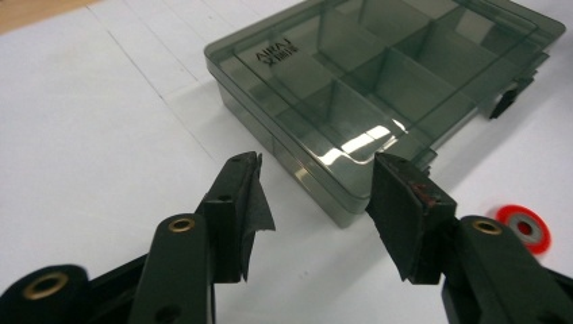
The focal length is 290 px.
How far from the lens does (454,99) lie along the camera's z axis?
157 mm

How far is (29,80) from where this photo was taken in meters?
0.226

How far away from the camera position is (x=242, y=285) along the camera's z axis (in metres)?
0.150

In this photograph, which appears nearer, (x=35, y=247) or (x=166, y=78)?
(x=35, y=247)

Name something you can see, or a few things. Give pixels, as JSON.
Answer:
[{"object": "red ring", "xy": [525, 227]}]

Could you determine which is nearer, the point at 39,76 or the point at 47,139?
the point at 47,139

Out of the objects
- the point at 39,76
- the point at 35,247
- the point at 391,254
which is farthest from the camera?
the point at 39,76

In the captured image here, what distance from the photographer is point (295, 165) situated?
16.7 centimetres

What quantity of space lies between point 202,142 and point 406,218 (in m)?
0.152

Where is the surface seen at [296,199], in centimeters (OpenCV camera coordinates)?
(0.6, 2.2, 17.7)

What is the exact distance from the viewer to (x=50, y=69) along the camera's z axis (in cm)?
23.3

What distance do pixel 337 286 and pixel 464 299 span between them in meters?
0.094

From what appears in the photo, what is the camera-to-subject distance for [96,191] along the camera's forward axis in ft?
0.582

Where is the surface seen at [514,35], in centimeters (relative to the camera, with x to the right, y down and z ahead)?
(16.0, -8.9, 20.5)

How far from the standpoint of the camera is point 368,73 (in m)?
0.194

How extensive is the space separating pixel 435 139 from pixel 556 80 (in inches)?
7.13

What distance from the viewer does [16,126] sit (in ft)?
0.663

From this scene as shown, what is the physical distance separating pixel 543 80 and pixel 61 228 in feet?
1.181
